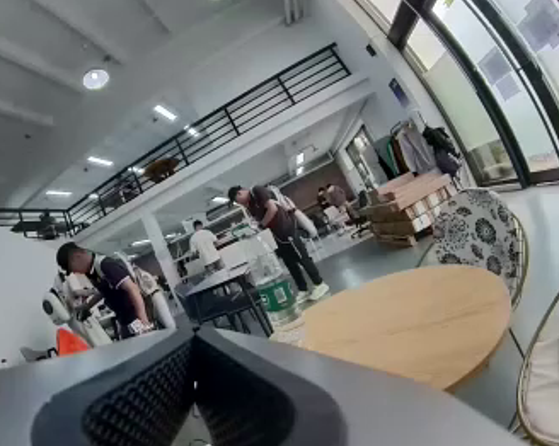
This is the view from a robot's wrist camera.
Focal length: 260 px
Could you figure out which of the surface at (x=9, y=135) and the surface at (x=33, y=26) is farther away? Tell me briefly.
That's the surface at (x=9, y=135).
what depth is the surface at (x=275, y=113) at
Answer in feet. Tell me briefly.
The camera is 14.5 feet from the surface at (x=275, y=113).
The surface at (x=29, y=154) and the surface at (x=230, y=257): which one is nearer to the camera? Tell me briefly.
The surface at (x=230, y=257) is the nearer one.
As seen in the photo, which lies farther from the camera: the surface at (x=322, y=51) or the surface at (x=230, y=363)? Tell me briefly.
It would be the surface at (x=322, y=51).
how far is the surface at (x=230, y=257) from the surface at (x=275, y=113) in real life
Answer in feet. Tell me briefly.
Estimated: 9.6 feet.
